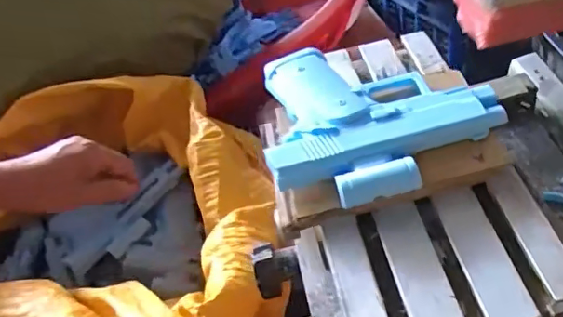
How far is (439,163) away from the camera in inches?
11.49

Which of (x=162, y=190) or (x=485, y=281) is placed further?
(x=162, y=190)

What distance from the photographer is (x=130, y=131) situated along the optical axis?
614 millimetres

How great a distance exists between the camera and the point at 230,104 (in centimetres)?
86.0

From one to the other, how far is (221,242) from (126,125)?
0.726ft

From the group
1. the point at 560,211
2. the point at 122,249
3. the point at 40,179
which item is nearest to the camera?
the point at 560,211

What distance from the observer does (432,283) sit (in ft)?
0.842

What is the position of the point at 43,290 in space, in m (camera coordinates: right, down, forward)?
(-0.176, 0.099, 0.436)

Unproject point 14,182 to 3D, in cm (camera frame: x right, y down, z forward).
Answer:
(-22.5, 1.9, 49.4)

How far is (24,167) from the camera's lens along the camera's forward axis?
496 millimetres

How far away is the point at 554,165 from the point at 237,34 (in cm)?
62.3

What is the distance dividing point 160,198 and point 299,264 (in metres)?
0.285

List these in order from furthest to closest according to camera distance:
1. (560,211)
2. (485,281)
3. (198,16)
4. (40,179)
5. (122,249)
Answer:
1. (198,16)
2. (122,249)
3. (40,179)
4. (560,211)
5. (485,281)

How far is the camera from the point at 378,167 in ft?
0.919

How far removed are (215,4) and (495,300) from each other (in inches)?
26.17

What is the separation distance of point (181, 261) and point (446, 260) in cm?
35.9

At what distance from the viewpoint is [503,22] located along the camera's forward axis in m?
0.221

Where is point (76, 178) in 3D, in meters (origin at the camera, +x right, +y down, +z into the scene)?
(-0.184, 0.017, 0.520)

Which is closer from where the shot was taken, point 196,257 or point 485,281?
point 485,281

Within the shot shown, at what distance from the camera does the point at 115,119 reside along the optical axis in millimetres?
602

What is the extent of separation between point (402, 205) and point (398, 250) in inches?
1.11

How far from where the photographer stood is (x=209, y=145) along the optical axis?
534mm

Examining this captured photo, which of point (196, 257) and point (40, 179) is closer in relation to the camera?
point (40, 179)
